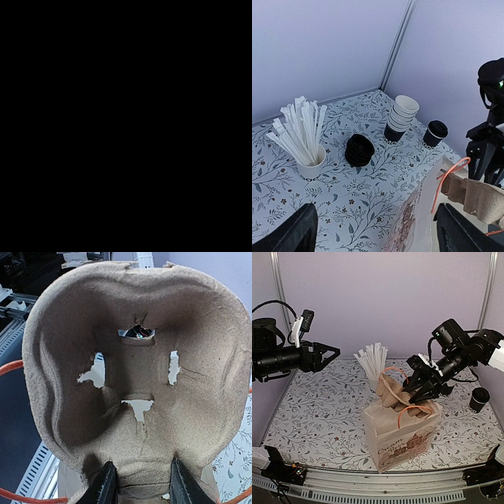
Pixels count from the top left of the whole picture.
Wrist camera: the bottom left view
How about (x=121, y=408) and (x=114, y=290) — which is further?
(x=121, y=408)

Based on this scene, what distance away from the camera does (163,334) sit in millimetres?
102

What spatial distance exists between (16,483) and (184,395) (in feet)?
1.453

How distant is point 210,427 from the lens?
84 millimetres

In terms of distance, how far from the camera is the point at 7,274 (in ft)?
7.750

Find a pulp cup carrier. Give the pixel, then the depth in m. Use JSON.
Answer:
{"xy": [208, 383], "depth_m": 0.084}

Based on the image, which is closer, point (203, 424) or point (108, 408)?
point (203, 424)

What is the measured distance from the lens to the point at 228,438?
0.077 meters

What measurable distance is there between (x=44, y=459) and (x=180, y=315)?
0.418 m

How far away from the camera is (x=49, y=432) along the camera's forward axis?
0.078 meters

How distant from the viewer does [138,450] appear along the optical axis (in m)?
0.089

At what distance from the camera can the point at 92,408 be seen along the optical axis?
0.337 ft

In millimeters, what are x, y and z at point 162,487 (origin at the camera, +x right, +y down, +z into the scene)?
(19, 61, 85)

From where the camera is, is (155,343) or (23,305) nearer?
(155,343)

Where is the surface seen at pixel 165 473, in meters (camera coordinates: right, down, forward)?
(0.020, 0.051, 0.084)

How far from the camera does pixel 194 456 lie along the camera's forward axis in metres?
0.085

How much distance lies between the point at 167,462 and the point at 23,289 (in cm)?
326.1

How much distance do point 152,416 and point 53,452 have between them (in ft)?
0.201
